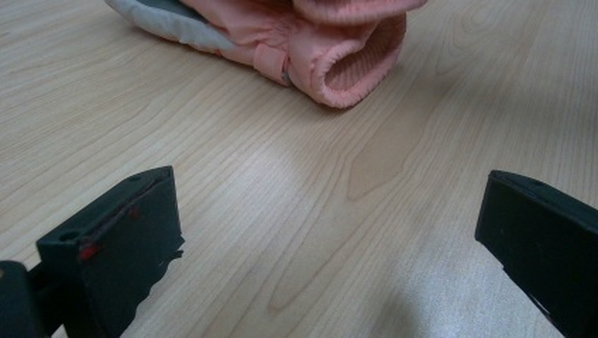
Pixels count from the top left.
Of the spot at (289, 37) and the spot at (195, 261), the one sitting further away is the spot at (289, 37).
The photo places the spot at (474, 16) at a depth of 27.7 centimeters.
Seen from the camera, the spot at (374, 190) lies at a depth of 14.5 centimeters.
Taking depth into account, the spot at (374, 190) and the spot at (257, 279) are 6.7 centimeters apart.
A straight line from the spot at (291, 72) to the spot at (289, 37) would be 1.9 centimeters long.
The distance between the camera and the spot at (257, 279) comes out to 11.6 centimeters.
